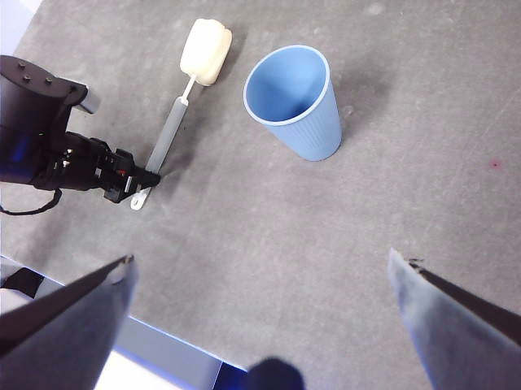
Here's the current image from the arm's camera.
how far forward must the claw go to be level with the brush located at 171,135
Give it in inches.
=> 15.0 in along the approach axis.
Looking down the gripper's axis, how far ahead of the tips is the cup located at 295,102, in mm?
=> 300 mm ahead.
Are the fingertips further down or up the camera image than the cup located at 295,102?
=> In the camera image, the fingertips appear further down.
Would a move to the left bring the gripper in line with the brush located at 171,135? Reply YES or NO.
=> YES.
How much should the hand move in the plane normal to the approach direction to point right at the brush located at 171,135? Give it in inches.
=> Shift 5.1 in left and 1.4 in down.
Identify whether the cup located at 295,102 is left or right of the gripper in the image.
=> I'm going with right.
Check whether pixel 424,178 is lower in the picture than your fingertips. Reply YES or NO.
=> NO.
